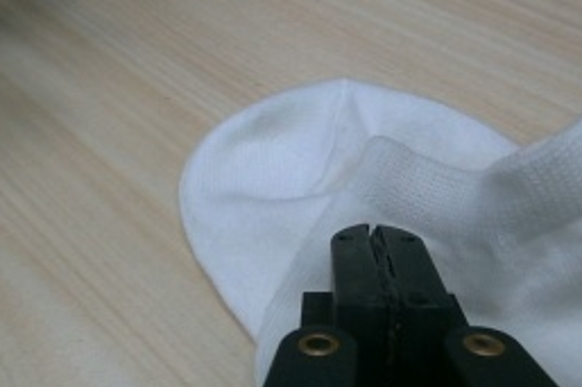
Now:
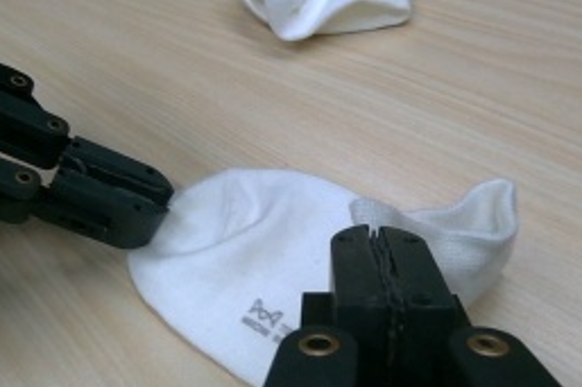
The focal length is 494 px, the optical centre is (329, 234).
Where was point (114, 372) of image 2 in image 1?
[8, 374]
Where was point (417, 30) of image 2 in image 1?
out of view
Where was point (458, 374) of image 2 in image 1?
on the gripper
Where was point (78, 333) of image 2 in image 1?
out of view
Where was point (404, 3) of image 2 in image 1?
out of view
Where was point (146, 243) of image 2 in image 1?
moved
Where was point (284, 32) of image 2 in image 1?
out of view
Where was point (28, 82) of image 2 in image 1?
moved
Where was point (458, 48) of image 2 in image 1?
out of view
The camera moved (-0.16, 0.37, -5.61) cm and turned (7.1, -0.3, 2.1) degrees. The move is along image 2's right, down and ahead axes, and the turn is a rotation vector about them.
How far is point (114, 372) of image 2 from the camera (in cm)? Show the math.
In image 1: (8, 374)
Lens distortion: small
With the camera's turn undone = (8, 374) rotated by (-7.1, 0.3, -2.1) degrees = (4, 455)
Parallax in x = 4 - 114 = -110 px
Pixels from centre = 4 - 329 = -325 px
Depth = (focal length * move right - pixels from centre * move ahead) / parallax = (494 * (-0.16) - (-325) * (-5.61)) / (-110) = (-79.04 - 1823.25) / (-110) = -1902.29 / (-110) = 17.3 cm
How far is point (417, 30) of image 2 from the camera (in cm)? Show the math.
In image 1: out of view, so can't triangulate
Estimated depth: about 24.4 cm
